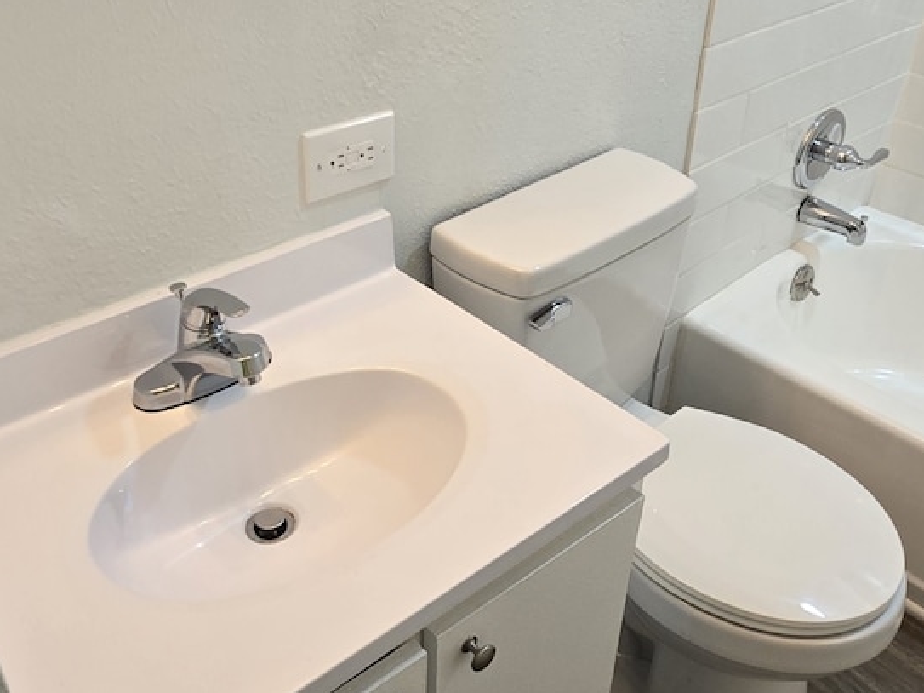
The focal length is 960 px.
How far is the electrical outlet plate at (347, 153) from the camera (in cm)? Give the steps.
Edges: (300, 171), (395, 146)
Real size ≈ 11.9 cm
Apparent size = sqrt((395 - 300)^2 + (171 - 146)^2) = 98 px
Distance = focal length * real size / apparent size = 960 * 11.9 / 98 = 116.6 cm
